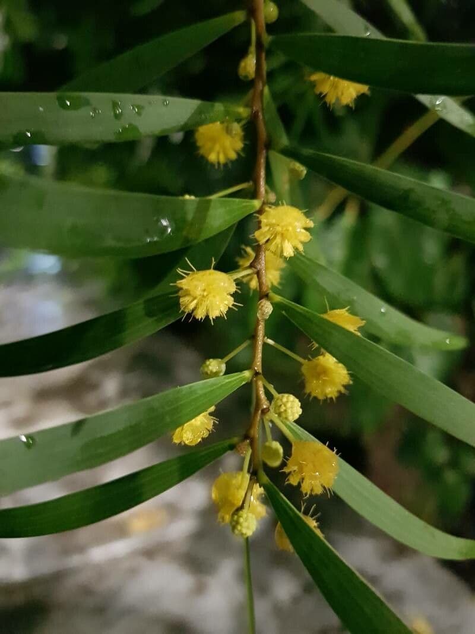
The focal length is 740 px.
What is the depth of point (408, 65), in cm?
9.3
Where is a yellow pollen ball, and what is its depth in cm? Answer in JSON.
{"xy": [337, 88], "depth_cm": 11.2}
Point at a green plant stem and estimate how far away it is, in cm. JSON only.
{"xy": [233, 189], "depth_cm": 10.7}
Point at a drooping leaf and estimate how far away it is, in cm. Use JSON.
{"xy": [153, 57], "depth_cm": 11.0}
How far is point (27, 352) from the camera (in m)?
0.10
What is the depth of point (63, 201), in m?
0.09
